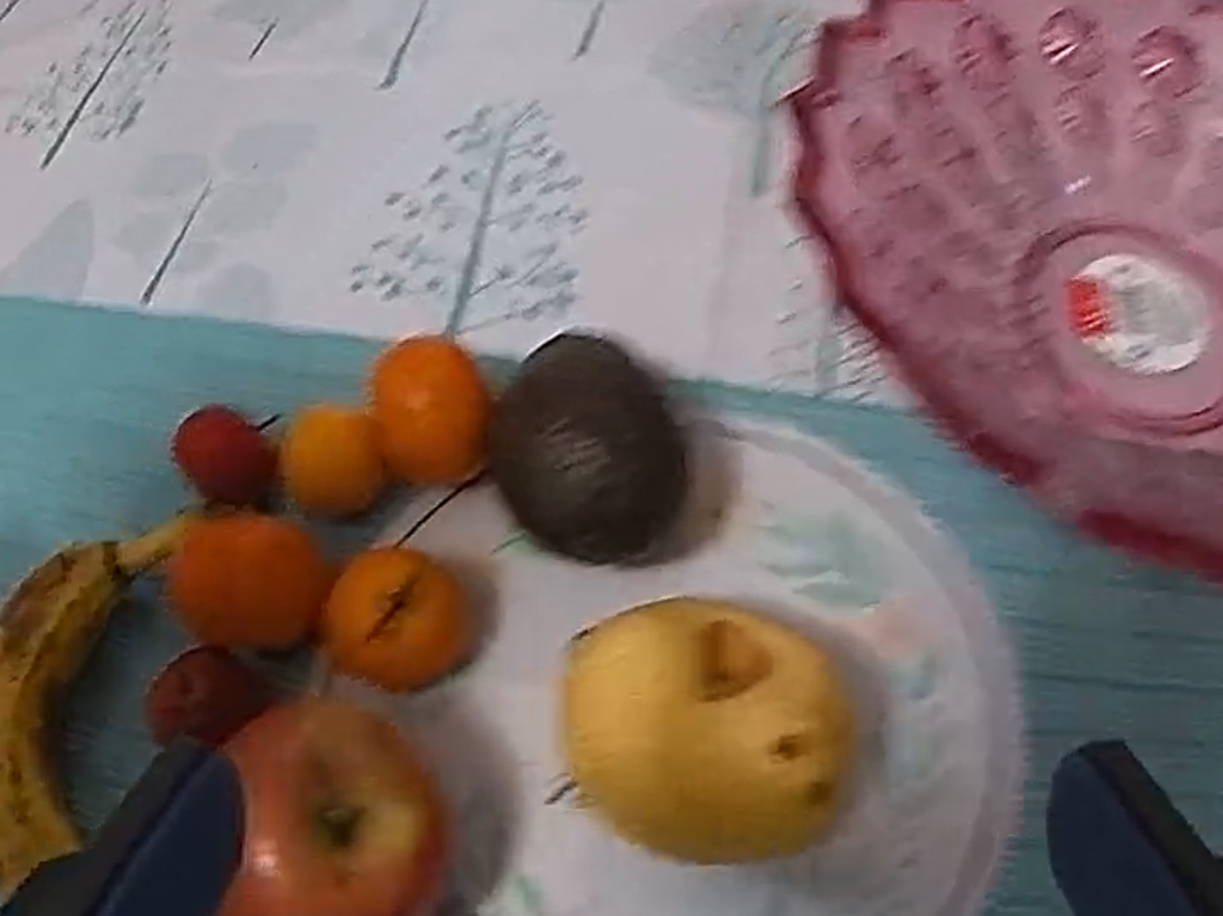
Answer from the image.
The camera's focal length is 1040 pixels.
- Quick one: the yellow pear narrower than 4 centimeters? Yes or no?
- no
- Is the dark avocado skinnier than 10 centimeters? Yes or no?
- yes
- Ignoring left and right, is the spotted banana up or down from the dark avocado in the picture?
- down
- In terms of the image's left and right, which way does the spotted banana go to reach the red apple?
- right
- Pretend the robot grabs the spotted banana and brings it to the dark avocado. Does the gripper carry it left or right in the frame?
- right
